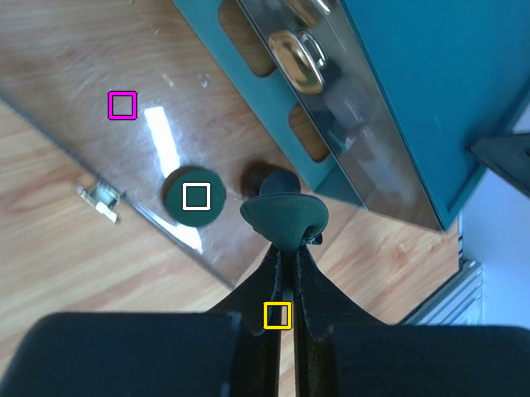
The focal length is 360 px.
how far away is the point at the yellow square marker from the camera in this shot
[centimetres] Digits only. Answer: 7.6
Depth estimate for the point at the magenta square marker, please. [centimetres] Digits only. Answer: 27.2
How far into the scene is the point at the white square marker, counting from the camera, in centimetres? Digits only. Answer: 30.6
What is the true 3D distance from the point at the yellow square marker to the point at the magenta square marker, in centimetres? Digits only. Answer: 24.3
